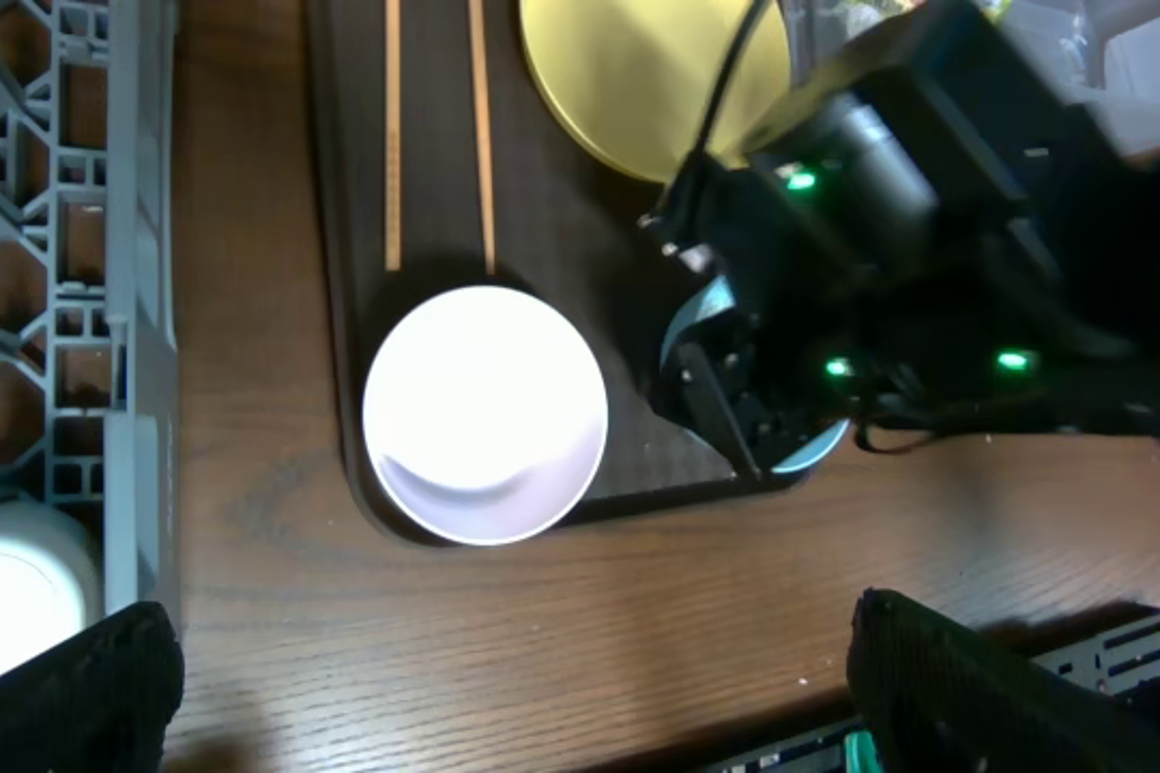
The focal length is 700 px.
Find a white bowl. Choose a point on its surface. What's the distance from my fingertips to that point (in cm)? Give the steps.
Where the fingertips would meet: at (495, 634), depth: about 9.5 cm
White bowl: at (486, 400), depth: about 36.5 cm
Forward = object depth - fingertip depth = 36.5 - 9.5 = 27.0 cm
Right of the fingertips: about -0.7 cm
Down from the fingertips: about -2.7 cm
Distance = sqrt(forward^2 + right^2 + down^2) = sqrt(27.0^2 + (-0.7)^2 + (-2.7)^2) = 27.1 cm
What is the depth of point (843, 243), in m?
0.211
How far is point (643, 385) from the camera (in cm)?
40.6
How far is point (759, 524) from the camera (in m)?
0.430
